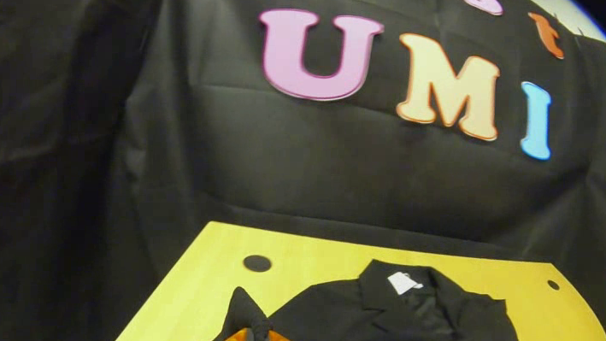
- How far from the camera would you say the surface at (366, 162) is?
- 27.5 inches
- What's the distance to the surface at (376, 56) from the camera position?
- 24.8 inches
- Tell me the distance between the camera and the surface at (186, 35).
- 25.0 inches
